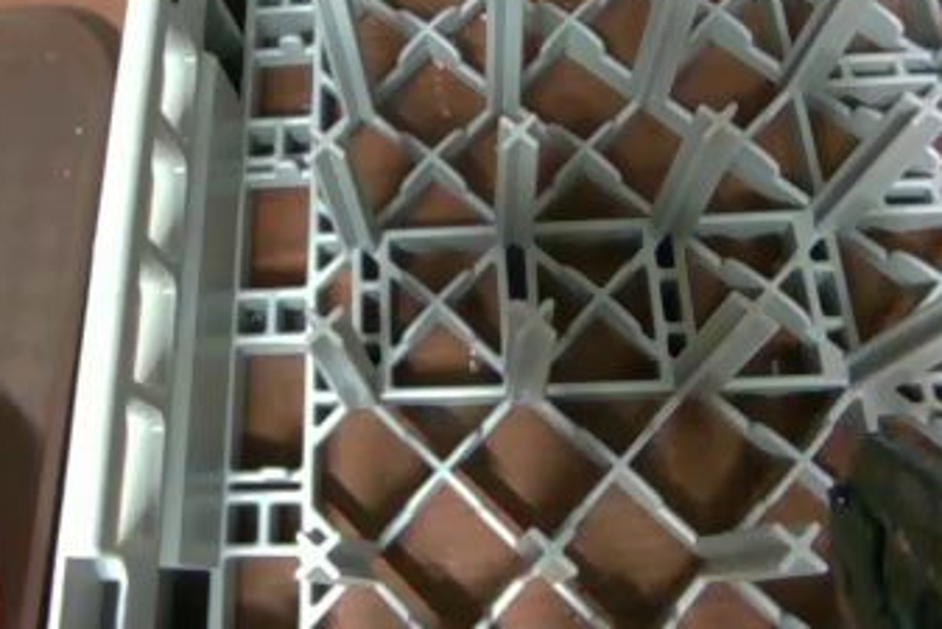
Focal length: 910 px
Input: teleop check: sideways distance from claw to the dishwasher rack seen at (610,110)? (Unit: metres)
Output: 0.085 metres to the right
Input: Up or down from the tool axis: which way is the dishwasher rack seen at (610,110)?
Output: down
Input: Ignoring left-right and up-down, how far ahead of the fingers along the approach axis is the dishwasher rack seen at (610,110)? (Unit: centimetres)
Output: 24.8 centimetres
